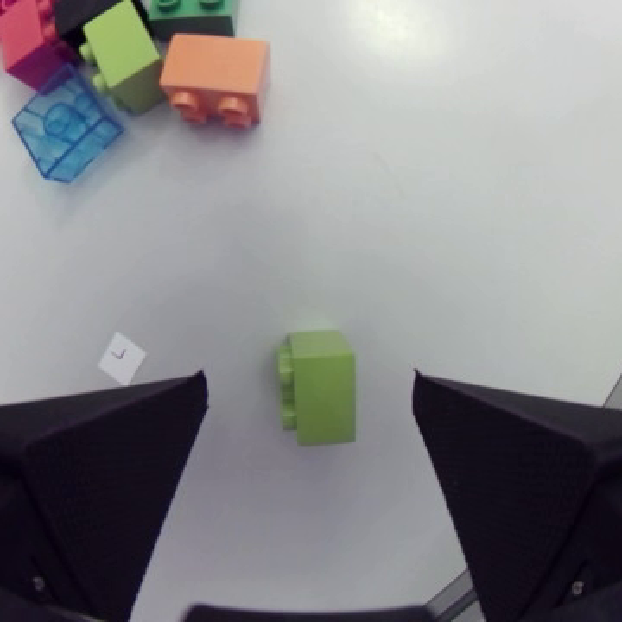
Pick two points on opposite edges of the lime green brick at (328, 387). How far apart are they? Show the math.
Actual span ~ 2.5 cm
Opposite edges: (280, 387), (355, 387)
Span in the image = 355 - 280 = 75 px
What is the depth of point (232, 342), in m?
0.145
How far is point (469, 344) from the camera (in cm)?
15.4
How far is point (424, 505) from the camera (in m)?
0.162
